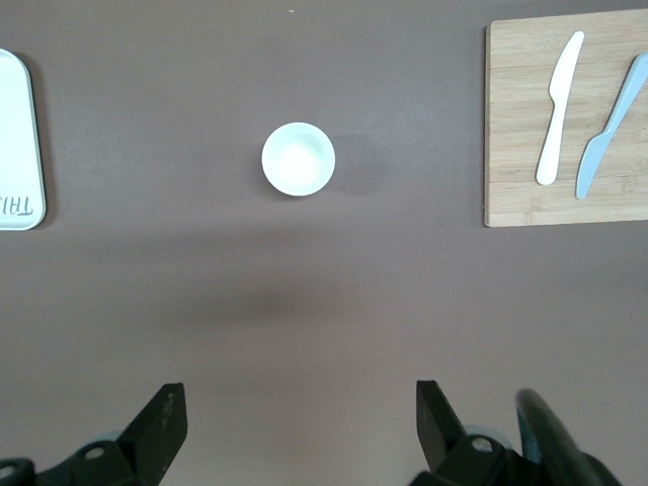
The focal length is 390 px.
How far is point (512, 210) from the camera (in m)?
0.480
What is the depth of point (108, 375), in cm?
54.7
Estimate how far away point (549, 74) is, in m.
0.452
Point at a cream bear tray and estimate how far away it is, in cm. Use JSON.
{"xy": [15, 143], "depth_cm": 49.2}
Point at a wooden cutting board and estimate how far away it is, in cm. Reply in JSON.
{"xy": [525, 122], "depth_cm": 46.1}
